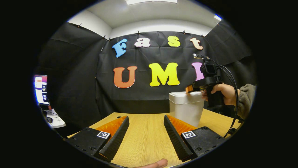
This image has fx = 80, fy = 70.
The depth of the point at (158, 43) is 0.857 metres.
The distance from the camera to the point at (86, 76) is 0.623 metres.
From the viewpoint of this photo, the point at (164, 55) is 0.832 metres away.
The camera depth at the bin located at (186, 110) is 0.312 metres.
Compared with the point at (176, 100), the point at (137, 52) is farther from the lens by 0.499 metres.
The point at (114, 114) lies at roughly 0.655 metres from the camera.
